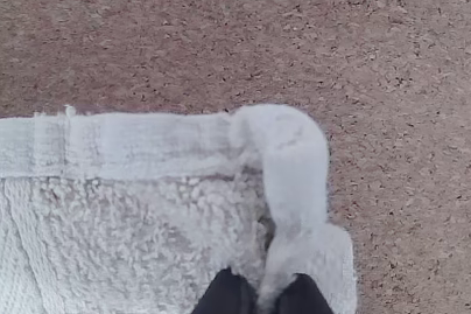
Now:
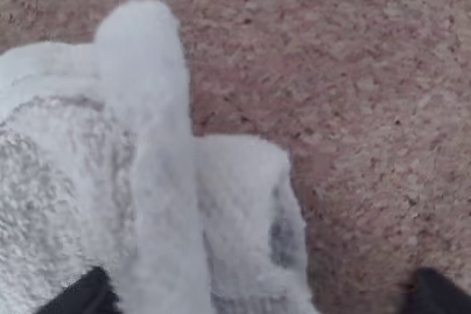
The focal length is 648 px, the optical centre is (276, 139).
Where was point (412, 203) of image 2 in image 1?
[392, 267]
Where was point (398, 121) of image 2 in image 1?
[391, 213]
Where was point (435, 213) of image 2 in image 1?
[406, 275]
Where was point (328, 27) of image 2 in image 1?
[358, 147]
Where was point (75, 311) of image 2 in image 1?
on the gripper
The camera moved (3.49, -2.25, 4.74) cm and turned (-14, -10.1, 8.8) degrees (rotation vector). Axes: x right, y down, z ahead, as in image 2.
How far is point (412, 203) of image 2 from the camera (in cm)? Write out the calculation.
Match in image 1: (392, 267)
Lens distortion: small
Corrected for the turn = (392, 267) rotated by (14, 10.1, -8.8) degrees = (519, 81)
Parallax in y = 81 − 203 = -122 px
Pixels from centre = 81 − 139 = -58 px
Depth = (focal length × move down − pixels from centre × move ahead) ÷ parallax = (648 × (-2.25) − (-58) × 4.74) ÷ (-122) = (-1458 − (-274.92)) ÷ (-122) = -1183.08 ÷ (-122) = 9.7 cm
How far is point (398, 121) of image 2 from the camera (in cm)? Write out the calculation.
Match in image 1: (391, 213)
Lens distortion: small
Corrected for the turn = (391, 213) rotated by (14, 10.1, -8.8) degrees = (513, 25)
Parallax in x = 513 − 398 = 115 px
Pixels from centre = 513 − 276 = 237 px
Depth = (focal length × move right − pixels from centre × move ahead) ÷ parallax = (648 × 3.49 − 237 × 4.74) ÷ 115 = (2261.52 − 1123.38) ÷ 115 = 1138.14 ÷ 115 = 9.9 cm
